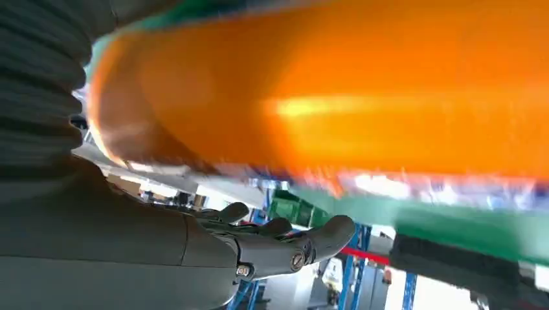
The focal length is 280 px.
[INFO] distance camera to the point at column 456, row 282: 24.5 in
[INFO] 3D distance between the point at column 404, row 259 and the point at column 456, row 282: 4.4 in
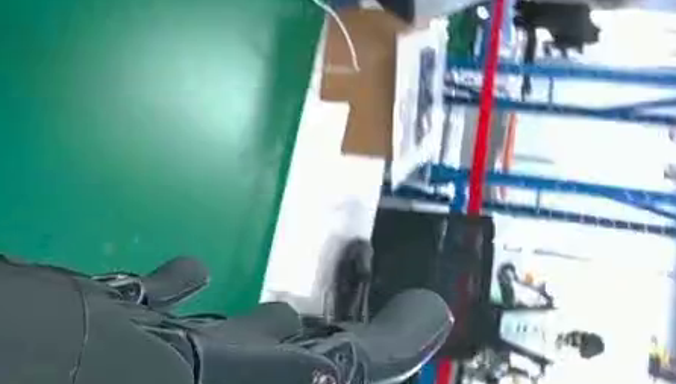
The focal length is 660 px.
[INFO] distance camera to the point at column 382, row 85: 35.9 in
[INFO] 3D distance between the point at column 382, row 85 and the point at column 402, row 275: 37.9 in
